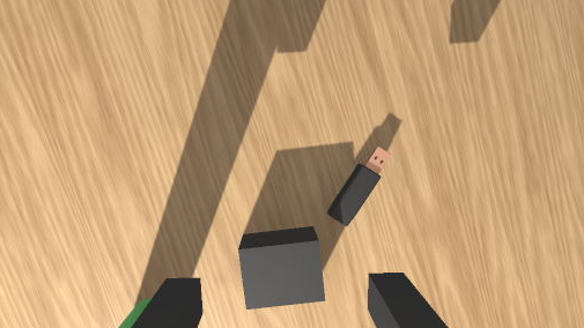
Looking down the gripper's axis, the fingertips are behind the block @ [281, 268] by 0.032 m.
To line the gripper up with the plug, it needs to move 0.038 m to the right.
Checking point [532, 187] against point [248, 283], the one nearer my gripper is point [248, 283].
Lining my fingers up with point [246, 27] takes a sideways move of 0.019 m to the left.
